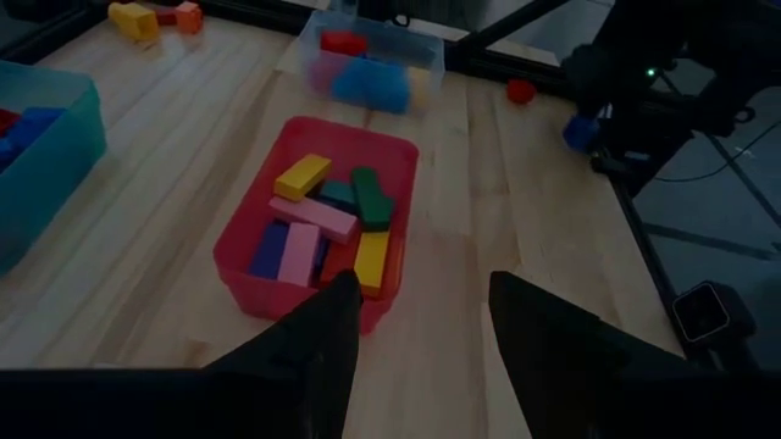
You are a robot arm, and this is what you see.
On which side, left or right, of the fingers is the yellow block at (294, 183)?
Left.
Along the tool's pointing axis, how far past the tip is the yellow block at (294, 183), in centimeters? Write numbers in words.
Twenty-four centimetres.
